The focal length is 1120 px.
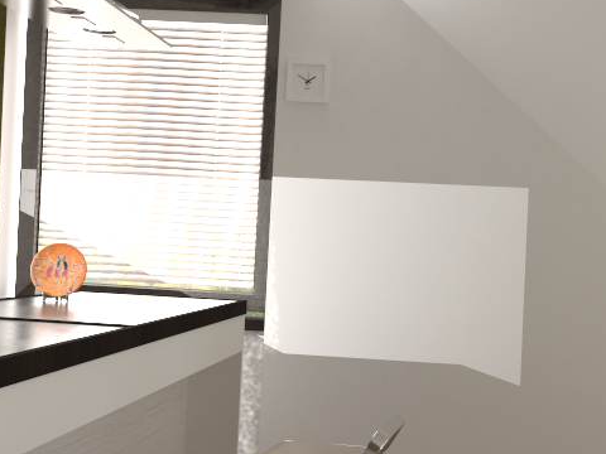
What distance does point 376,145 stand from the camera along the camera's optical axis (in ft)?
15.7

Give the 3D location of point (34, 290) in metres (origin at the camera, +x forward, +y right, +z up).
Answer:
(5.26, -1.23, -0.30)

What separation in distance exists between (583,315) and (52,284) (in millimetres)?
2216

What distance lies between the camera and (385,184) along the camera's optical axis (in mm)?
4781

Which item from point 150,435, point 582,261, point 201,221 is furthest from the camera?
point 201,221

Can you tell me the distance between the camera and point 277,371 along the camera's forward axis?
4829 mm

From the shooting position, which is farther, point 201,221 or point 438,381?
point 201,221

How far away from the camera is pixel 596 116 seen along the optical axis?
4665 mm

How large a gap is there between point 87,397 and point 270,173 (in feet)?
8.86

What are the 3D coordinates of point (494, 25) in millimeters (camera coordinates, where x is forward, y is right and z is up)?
(4732, 809, 849)

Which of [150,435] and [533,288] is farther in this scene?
[533,288]

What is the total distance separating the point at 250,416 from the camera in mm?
4955

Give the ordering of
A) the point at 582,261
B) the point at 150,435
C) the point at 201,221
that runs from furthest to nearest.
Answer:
the point at 201,221
the point at 582,261
the point at 150,435

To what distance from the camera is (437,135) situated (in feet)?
15.6

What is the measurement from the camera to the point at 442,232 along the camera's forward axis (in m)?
4.74

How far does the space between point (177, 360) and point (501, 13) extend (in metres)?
2.27

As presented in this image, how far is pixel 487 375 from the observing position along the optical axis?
185 inches

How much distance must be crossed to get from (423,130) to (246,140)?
0.87 metres

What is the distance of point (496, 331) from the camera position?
4701mm

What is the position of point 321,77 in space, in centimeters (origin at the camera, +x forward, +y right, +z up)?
(481, 8, 64)

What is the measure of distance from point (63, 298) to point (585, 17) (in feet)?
8.06

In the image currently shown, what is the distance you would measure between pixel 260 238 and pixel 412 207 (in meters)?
0.76
